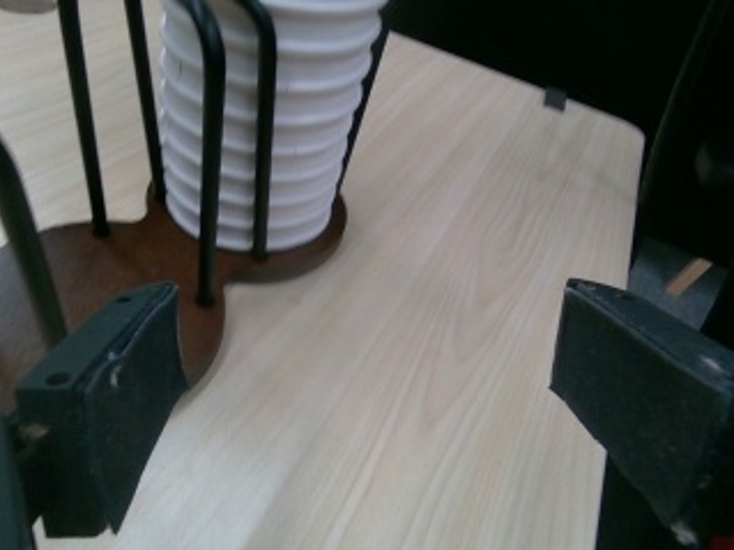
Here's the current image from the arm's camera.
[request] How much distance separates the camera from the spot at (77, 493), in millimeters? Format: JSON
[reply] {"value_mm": 64}
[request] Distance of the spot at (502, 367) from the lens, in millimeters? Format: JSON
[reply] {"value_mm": 244}
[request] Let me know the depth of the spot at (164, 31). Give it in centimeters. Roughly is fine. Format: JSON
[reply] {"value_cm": 18}
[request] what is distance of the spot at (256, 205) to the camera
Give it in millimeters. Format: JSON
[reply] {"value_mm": 211}
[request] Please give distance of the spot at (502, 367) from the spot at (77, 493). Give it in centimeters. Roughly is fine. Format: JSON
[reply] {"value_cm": 21}
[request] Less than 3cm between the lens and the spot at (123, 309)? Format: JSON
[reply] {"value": false}
